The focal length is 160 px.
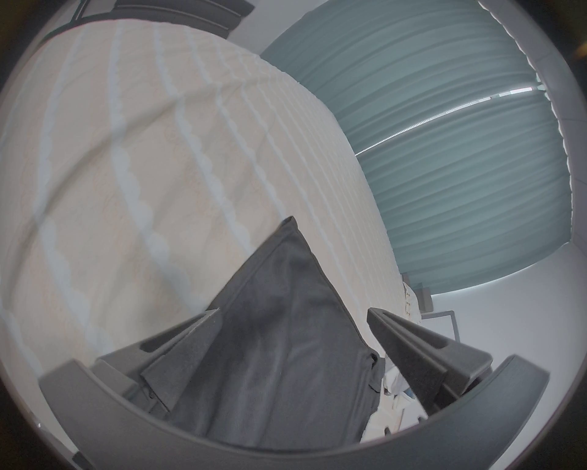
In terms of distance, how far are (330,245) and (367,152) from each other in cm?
131.4

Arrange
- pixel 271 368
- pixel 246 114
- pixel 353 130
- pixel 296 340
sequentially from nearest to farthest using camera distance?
pixel 271 368, pixel 296 340, pixel 246 114, pixel 353 130

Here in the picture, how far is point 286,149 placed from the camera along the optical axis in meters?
0.278

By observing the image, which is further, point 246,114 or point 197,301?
point 246,114

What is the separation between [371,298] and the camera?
43.0 centimetres

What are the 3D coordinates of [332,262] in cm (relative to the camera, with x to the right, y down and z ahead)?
(7.3, 5.2, 29.2)

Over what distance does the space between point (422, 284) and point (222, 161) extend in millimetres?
2042

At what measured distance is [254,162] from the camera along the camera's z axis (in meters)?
0.204

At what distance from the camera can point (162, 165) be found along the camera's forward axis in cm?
11.0

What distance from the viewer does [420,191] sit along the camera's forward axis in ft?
3.641

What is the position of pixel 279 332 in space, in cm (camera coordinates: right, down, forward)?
(-1.4, 10.3, 15.1)

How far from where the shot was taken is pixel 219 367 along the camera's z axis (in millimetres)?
99

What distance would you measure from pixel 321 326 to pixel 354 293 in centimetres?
15.9

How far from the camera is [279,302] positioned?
6.46 inches

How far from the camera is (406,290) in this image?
3.747ft

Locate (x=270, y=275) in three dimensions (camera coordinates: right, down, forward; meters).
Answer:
(-0.025, 0.044, 0.167)

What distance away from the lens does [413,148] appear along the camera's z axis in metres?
1.006

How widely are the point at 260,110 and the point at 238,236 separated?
0.845ft

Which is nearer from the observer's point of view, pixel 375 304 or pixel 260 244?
pixel 260 244

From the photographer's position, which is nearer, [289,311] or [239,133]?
[289,311]

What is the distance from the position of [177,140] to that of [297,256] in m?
0.192

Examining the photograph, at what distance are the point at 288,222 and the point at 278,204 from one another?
32mm

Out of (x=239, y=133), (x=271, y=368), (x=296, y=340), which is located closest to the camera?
(x=271, y=368)
